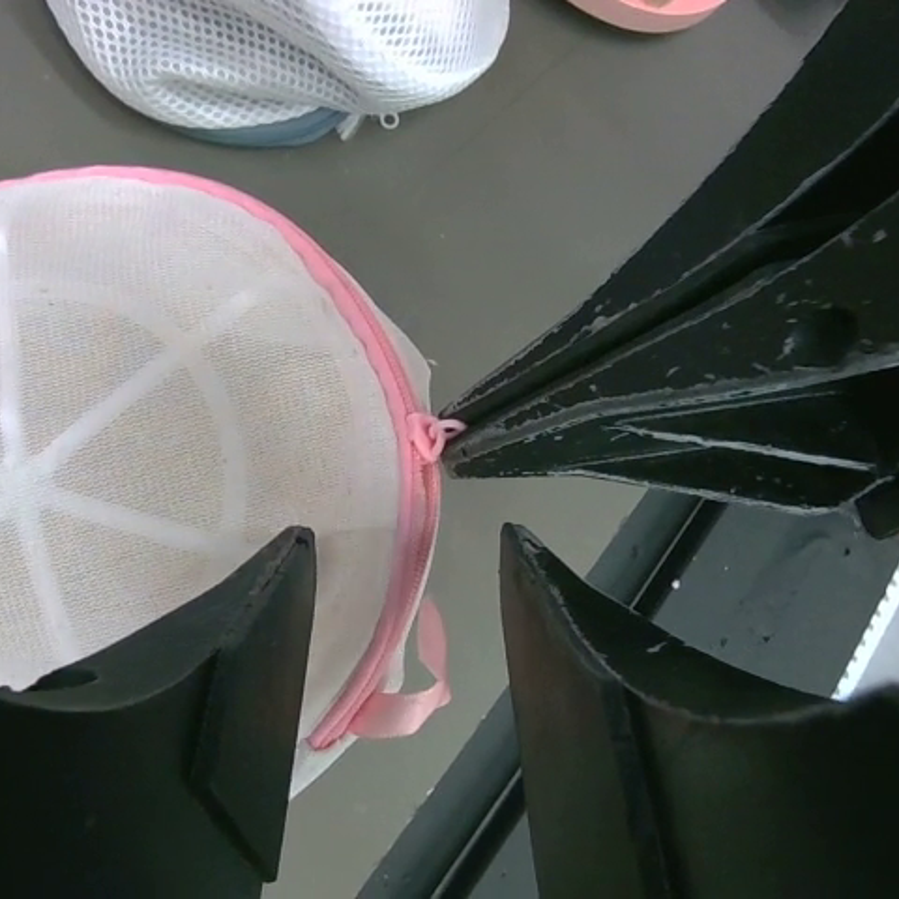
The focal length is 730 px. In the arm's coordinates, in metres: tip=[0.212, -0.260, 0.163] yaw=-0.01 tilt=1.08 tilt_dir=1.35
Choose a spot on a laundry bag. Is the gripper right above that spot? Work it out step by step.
Laundry bag: pixel (103, 375)
Spot straight below the gripper: (403, 544)
Error right in the image ≈ -0.060 m
Error up in the image ≈ 0.035 m
Image right, in the arm's axes = (cos(yaw), sin(yaw)) = (cos(-0.01), sin(-0.01)) = (1.000, -0.010)
Image up, in the arm's axes = (-sin(yaw), cos(yaw)) = (0.010, 1.000)
Move = error right × image right + error up × image up = -0.060 × (1.000, -0.010) + 0.035 × (0.010, 1.000) = (-0.060, 0.036) m
New position = tip + move = (0.212, -0.260) + (-0.060, 0.036) = (0.152, -0.224) m
Length of the move = √((-0.060)² + 0.036²) = 0.070 m
Lined up (within 0.02 m)? 0.070 ≥ 0.02, so no
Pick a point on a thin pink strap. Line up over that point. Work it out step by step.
Thin pink strap: pixel (386, 712)
Spot straight below the gripper: (403, 544)
Error right in the image ≈ -0.005 m
Error up in the image ≈ -0.032 m
Image right, in the arm's axes = (cos(yaw), sin(yaw)) = (cos(-0.01), sin(-0.01)) = (1.000, -0.010)
Image up, in the arm's axes = (-sin(yaw), cos(yaw)) = (0.010, 1.000)
Move = error right × image right + error up × image up = -0.005 × (1.000, -0.010) + (-0.032) × (0.010, 1.000) = (-0.005, -0.032) m
New position = tip + move = (0.212, -0.260) + (-0.005, -0.032) = (0.207, -0.292) m
Length of the move = √((-0.005)² + (-0.032)²) = 0.032 m
Lined up before the move (within 0.02 m)? 0.032 ≥ 0.02, so no
